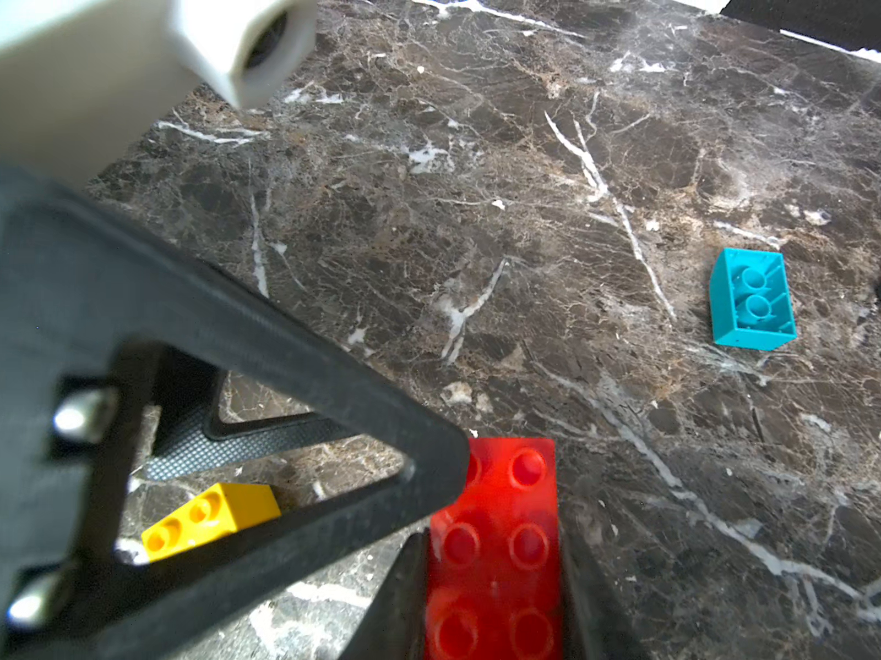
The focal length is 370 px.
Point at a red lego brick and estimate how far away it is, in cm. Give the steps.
Position in the image: (495, 617)
Edges: (430, 548), (559, 548)
Size in pixels = 559 - 430 = 129 px
Physical size ~ 3.0 cm
Depth = focal length * physical size / size in pixels = 370 * 3.0 / 129 = 8.6 cm
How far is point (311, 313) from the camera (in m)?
0.218
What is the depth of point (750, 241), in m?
0.238
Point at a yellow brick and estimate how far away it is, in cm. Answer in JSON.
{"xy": [230, 507], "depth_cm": 14.9}
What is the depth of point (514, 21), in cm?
31.2
